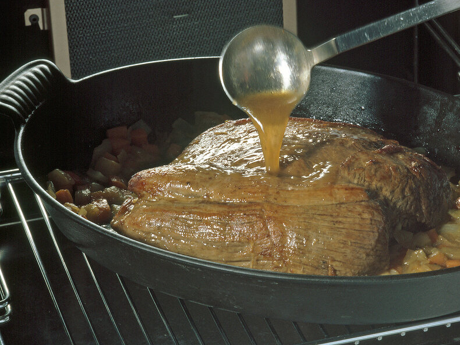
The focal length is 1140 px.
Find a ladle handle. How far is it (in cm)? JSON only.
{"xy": [400, 22], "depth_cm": 87.1}
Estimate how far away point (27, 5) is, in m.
1.044
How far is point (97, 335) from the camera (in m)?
0.931
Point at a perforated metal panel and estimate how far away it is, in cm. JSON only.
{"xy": [170, 11], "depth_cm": 112.0}
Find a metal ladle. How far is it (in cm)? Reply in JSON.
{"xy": [296, 62], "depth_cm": 95.8}
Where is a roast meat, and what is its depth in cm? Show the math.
Position in the image: (290, 205)
Endpoints: (119, 210), (449, 195)
Apparent span = √((449 − 119)² + (210 − 195)²) = 330 px
Real span ≈ 27.3 cm
Depth = focal length × real span ÷ apparent span = 1140 × 27.3 ÷ 330 = 94.3 cm
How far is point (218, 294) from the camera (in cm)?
84.6
